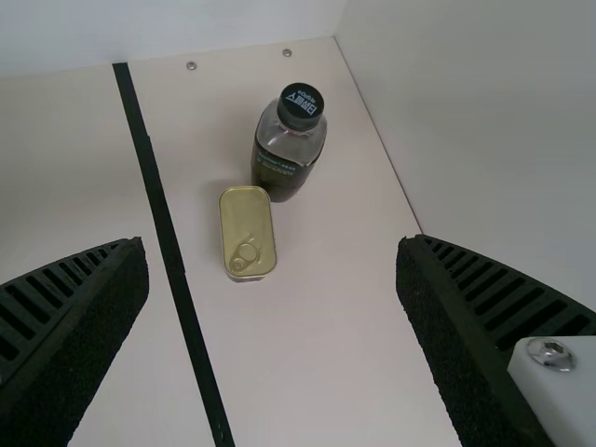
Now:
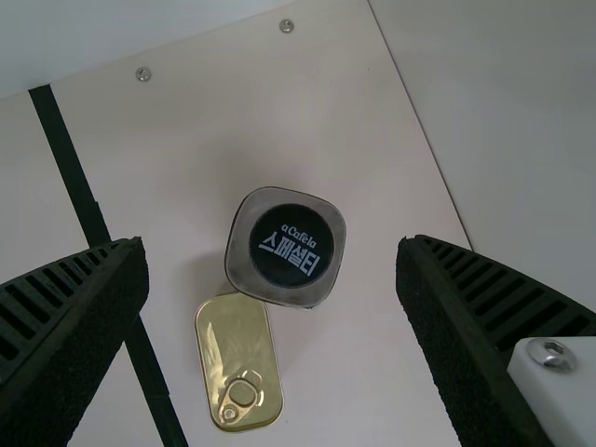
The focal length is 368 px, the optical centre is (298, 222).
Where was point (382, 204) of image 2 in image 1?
[345, 162]
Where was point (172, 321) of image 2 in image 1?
[194, 220]
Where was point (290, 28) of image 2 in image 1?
[289, 54]
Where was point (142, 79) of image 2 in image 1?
[190, 68]
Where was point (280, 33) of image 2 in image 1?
[282, 56]
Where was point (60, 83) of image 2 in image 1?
[134, 63]
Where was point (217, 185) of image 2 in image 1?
[234, 137]
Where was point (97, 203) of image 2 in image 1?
[149, 137]
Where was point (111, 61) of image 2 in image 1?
[170, 56]
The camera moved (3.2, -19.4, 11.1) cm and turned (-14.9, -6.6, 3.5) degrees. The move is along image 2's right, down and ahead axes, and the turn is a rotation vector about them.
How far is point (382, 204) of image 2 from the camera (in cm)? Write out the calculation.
Match in image 1: (345, 162)
Lens distortion: small
With the camera's turn undone = (345, 162) rotated by (14.9, 6.6, -3.5) degrees = (388, 50)
Shift in y = 50 − 204 = -154 px
Pixels from centre = 50 − 222 = -172 px
Depth = (focal length × move down − pixels from centre × move ahead) / shift = (368 × (-19.4) − (-172) × 11.1) / (-154) = (-7139.2 − (-1909.2)) / (-154) = -5230 / (-154) = 34.0 cm
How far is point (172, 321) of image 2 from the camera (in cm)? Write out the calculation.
Match in image 1: (194, 220)
Lens distortion: small
With the camera's turn undone = (194, 220) rotated by (14.9, 6.6, -3.5) degrees = (233, 128)
Shift in y = 128 − 321 = -193 px
Pixels from centre = 128 − 222 = -94 px
Depth = (focal length × move down − pixels from centre × move ahead) / shift = (368 × (-19.4) − (-94) × 11.1) / (-193) = (-7139.2 − (-1043.4)) / (-193) = -6095.8 / (-193) = 31.6 cm
